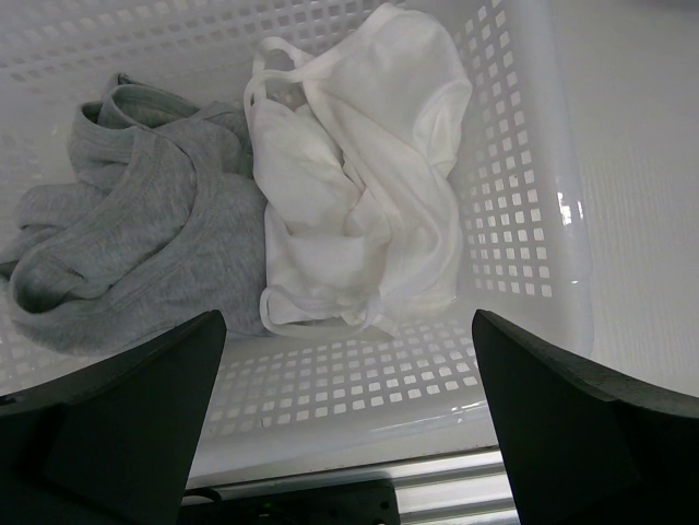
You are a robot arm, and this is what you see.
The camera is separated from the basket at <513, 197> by 0.24 metres.
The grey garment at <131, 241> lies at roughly 0.23 metres from the camera.
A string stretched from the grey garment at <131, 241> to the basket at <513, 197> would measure 0.21 metres.
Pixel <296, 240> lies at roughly 0.24 metres from the camera.
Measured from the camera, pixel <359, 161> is 0.27 metres away.
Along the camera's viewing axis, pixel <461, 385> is 0.23 metres out.
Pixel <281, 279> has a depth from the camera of 0.25 metres.
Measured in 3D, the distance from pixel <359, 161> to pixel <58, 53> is 0.19 metres.
